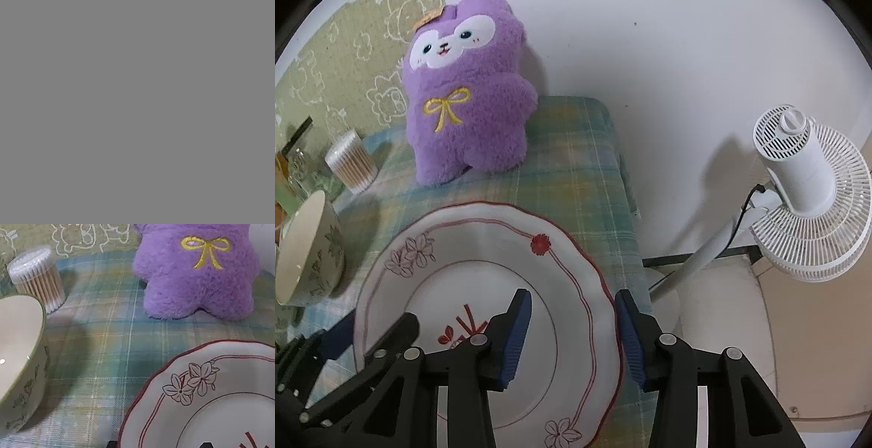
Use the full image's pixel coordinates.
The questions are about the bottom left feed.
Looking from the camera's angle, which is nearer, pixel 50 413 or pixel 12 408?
pixel 12 408

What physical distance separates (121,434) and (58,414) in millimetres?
72

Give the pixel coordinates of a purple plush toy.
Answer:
(197, 239)

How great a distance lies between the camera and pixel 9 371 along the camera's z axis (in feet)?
0.51

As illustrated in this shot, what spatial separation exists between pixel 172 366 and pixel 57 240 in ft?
0.98

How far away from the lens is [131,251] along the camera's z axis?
0.32 metres

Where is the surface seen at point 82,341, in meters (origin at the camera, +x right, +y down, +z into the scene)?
(-0.054, 0.003, 0.202)

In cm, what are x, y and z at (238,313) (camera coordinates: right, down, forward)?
(10.1, -2.7, 19.7)

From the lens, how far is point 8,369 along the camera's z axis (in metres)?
0.16

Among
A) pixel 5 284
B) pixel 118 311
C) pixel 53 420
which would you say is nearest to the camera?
pixel 53 420

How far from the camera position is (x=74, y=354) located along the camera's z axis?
0.629 ft

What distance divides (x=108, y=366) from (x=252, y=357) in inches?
4.60

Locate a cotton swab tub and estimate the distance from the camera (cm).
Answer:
(37, 272), 20.5 cm

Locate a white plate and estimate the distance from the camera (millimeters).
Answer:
(224, 399), 136 millimeters

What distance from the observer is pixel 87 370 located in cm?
17.7

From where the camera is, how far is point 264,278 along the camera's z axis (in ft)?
0.89

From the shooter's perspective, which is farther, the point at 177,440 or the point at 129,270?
the point at 129,270

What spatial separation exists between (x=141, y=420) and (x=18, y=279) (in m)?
0.20

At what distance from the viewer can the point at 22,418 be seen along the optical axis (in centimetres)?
11.1

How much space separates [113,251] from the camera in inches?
12.63
